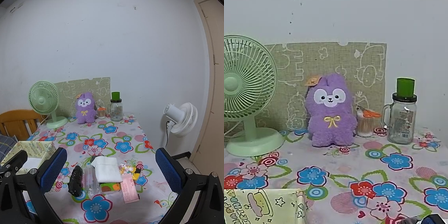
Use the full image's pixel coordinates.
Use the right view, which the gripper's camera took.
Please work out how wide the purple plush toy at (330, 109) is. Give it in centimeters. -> Probably around 13.3 centimeters.
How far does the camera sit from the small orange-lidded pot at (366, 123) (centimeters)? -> It's 72.3 centimeters away.
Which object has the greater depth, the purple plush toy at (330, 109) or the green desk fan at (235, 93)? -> The farther one is the purple plush toy.
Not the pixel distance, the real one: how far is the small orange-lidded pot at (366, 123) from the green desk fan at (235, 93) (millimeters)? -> Around 388 millimeters.
